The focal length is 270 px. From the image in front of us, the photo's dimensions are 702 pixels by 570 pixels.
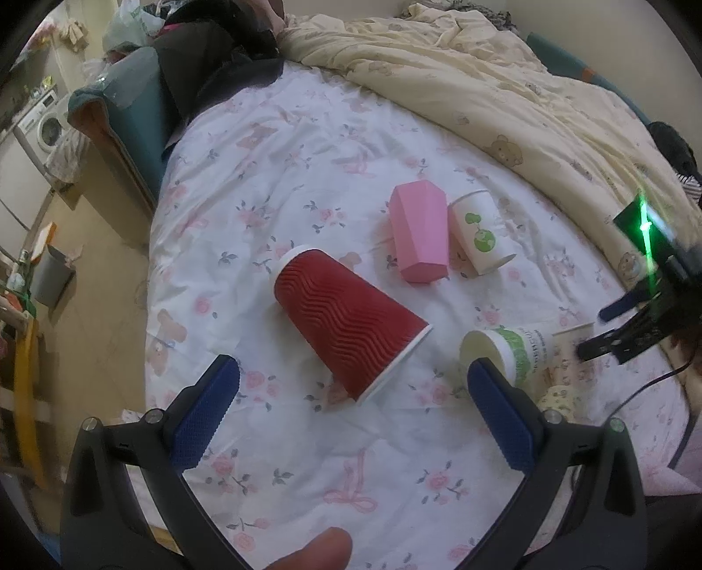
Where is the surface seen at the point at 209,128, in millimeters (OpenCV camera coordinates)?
(-242, -260, 357)

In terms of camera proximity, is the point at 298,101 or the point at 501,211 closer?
the point at 501,211

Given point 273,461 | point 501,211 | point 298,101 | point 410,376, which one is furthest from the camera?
point 298,101

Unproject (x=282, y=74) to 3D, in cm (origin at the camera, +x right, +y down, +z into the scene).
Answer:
(-17.7, -52.6, 52.0)

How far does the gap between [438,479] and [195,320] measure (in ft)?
0.920

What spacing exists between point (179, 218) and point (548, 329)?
0.438m

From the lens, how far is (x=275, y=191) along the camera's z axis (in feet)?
1.056

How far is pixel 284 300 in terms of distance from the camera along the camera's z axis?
0.221 m

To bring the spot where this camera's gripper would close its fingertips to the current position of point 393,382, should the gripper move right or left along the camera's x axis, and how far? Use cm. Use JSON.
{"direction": "right", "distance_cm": 3.8}

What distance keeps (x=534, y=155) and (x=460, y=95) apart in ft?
0.546

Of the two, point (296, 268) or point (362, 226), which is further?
point (362, 226)

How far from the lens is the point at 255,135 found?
36.5 cm

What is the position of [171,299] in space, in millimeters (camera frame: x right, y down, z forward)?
(-190, 19, 238)

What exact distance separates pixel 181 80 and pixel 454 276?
0.564 m

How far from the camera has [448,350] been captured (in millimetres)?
253

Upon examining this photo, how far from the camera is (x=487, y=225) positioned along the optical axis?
0.262 m

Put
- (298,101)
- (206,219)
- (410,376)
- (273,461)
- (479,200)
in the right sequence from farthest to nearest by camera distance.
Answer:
(298,101)
(206,219)
(479,200)
(410,376)
(273,461)

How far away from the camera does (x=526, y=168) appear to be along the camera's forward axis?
0.343 metres

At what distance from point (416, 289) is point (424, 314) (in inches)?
1.12

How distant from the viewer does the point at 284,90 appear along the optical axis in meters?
0.459

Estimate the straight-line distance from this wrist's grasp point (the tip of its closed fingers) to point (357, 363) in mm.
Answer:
49

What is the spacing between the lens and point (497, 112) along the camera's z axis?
13.59 inches

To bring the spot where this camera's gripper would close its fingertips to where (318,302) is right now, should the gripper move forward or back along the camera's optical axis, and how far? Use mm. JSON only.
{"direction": "forward", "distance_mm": 70}

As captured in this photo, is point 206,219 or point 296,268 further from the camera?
point 206,219

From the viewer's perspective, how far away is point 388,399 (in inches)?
8.98

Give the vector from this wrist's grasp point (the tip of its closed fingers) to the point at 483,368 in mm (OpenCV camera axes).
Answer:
(54, 1, -33)

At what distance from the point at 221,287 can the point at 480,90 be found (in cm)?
51.6
